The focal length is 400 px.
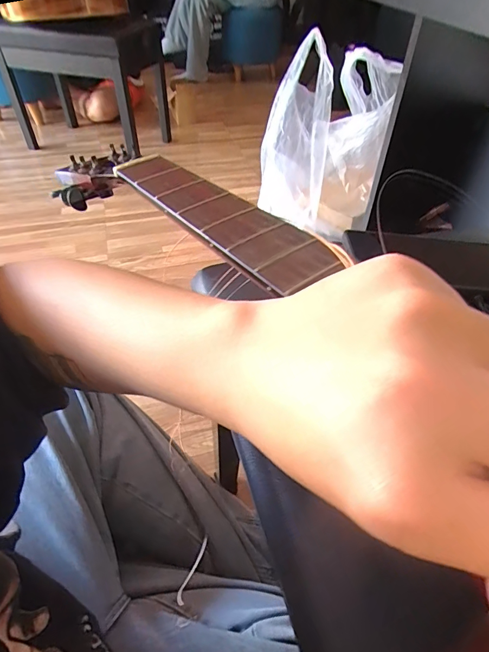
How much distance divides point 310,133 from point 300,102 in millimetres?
87

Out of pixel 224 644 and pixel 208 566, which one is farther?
pixel 208 566

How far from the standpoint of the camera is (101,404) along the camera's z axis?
58.8cm

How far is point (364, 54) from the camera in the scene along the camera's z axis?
0.97 metres

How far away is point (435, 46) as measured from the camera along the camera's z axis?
2.644ft

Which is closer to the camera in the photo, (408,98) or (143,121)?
(408,98)

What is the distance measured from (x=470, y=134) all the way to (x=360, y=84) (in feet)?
1.07

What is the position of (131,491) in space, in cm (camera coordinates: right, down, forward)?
(-15.6, 22.9, 54.8)

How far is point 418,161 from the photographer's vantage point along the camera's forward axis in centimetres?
97.6

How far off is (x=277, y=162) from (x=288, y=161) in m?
0.03

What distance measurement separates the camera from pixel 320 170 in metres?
1.16

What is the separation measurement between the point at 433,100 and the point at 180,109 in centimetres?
183.3

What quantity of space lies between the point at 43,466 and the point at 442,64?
3.429ft

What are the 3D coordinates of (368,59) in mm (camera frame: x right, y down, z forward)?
(305, -656, 978)

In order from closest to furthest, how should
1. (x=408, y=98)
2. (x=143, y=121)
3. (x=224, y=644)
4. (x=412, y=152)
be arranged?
(x=224, y=644), (x=408, y=98), (x=412, y=152), (x=143, y=121)

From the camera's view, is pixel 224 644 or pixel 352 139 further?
pixel 352 139

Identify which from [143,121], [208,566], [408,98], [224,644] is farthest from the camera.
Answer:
[143,121]

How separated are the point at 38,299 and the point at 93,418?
1.157 feet

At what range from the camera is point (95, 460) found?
0.53 m

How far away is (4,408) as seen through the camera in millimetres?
237

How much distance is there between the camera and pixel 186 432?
0.79 m

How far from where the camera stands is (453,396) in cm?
9.4

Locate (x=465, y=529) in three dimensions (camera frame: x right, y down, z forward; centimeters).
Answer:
(5.1, 4.7, 9.2)
